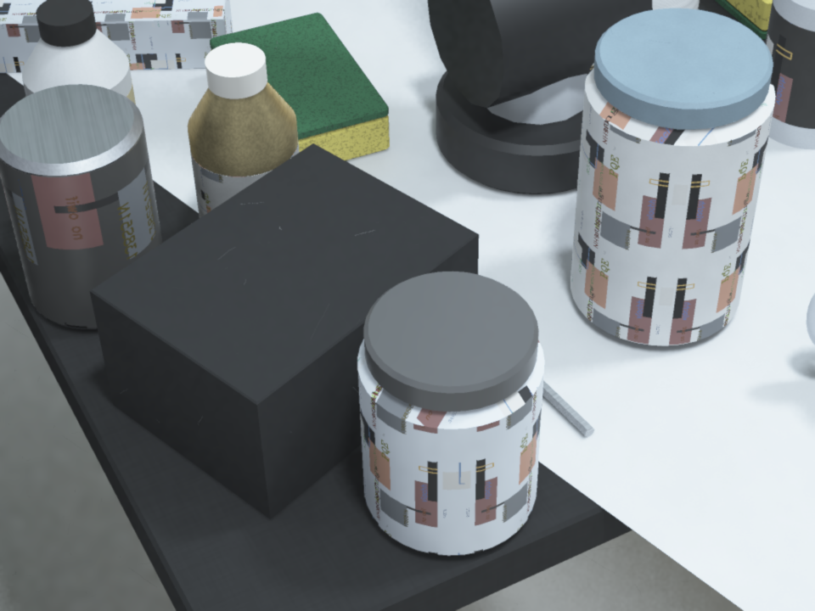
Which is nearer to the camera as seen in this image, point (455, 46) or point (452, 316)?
point (452, 316)

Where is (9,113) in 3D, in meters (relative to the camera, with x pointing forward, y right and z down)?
(0.782, -0.198, -0.096)

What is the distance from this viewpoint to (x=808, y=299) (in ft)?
2.738

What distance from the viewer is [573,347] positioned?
0.811 metres

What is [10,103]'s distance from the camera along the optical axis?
0.977m

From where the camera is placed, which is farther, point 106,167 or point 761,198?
point 761,198

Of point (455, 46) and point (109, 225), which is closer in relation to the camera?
point (109, 225)

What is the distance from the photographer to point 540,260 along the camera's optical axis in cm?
86.1

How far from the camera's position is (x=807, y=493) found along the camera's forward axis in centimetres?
73.7

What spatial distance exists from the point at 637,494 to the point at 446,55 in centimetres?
29.4

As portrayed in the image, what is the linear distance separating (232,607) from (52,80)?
1.012 feet

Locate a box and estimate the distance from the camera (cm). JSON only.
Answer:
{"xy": [267, 321], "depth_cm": 71.4}

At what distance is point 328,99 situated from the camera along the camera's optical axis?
0.921m

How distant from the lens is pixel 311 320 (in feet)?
2.342

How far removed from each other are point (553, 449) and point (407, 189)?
21.3cm

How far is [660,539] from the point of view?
0.719 m

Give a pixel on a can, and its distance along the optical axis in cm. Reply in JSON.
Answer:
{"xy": [76, 194], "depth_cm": 76.0}

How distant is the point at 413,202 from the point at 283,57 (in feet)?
0.721

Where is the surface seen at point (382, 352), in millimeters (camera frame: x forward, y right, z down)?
(655, -10, 20)
